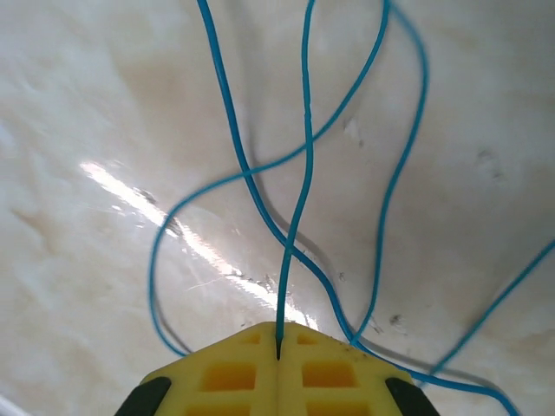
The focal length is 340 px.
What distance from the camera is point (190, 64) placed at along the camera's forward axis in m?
0.129

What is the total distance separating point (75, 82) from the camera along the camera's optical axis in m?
0.133

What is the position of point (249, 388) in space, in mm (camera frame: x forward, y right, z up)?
(65, -5, -34)

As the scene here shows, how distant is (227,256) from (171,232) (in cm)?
2.5

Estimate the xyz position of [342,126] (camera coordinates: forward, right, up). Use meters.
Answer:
(0.128, 0.025, 0.032)

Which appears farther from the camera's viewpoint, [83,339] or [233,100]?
[83,339]

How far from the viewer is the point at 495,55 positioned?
119mm

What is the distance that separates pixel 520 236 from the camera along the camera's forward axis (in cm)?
13.0

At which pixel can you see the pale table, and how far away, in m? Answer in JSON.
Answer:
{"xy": [105, 104], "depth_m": 0.134}

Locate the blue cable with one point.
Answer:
[303,192]

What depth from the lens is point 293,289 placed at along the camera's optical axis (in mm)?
141

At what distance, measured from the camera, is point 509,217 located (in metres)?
0.129

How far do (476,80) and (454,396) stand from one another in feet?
0.421

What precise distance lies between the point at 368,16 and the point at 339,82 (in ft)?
0.081

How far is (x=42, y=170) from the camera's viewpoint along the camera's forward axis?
0.462 ft

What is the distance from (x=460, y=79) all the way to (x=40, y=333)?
0.206m

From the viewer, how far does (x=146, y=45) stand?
129mm
